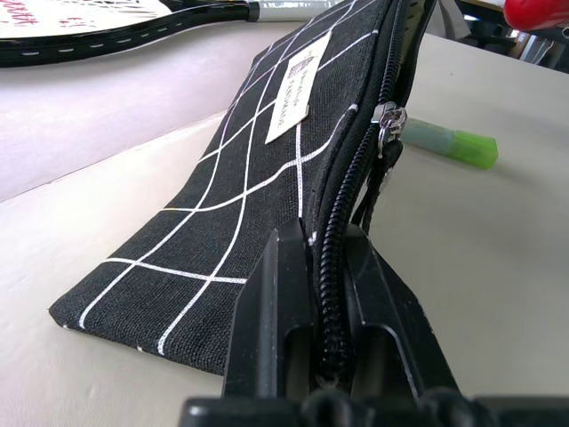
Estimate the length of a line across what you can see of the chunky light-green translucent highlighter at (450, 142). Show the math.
Actual size ≈ 2.0 cm
Edge pixels: (447, 157), (453, 130)
Size in the image = √((453 - 447)² + (157 - 130)²) = 28 px
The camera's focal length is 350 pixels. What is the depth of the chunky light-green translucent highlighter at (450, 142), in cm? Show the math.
Depth = focal length × actual size / size in the image = 350 × 2.0 / 28 = 25.0 cm
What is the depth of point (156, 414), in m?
0.102
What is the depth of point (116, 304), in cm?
12.1
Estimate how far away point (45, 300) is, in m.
0.122
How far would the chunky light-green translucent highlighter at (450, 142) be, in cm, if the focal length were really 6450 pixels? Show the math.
Depth = focal length × actual size / size in the image = 6450 × 2.0 / 28 = 460.7 cm
